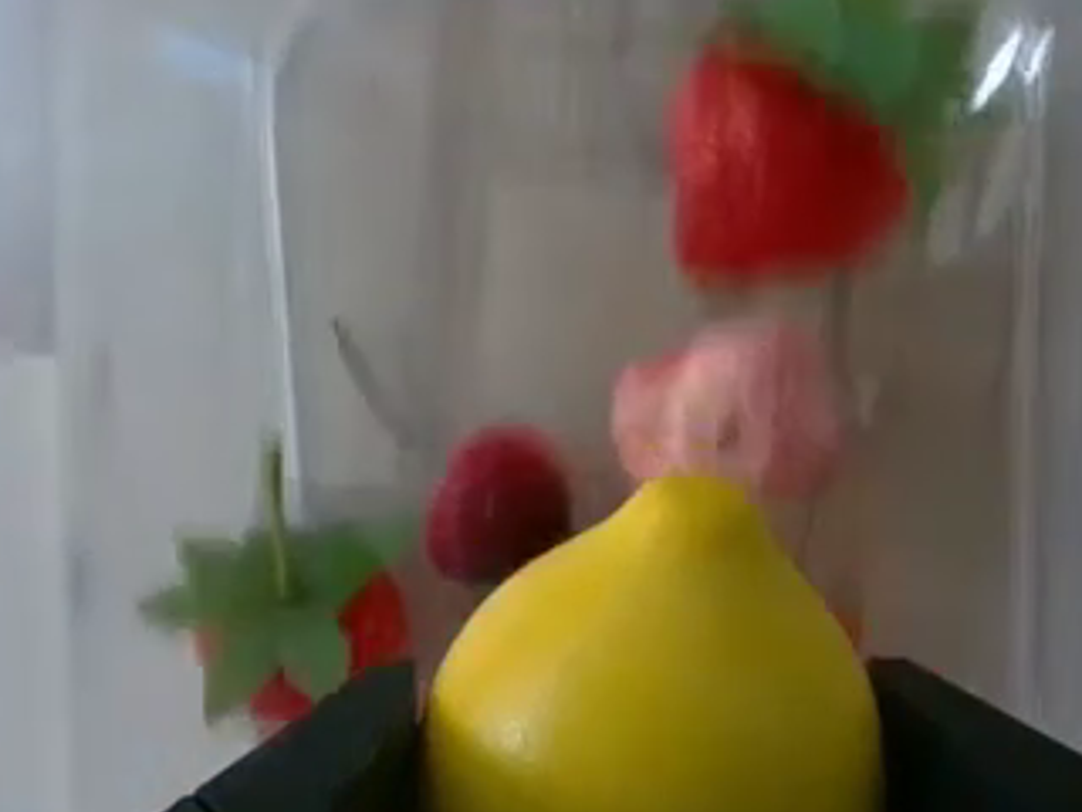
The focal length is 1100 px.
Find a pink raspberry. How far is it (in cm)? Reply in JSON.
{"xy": [725, 404], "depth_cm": 13.4}
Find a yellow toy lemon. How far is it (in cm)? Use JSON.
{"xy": [657, 776], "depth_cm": 8.5}
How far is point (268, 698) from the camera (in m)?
0.159
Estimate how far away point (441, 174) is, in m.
0.172
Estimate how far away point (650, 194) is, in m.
0.162
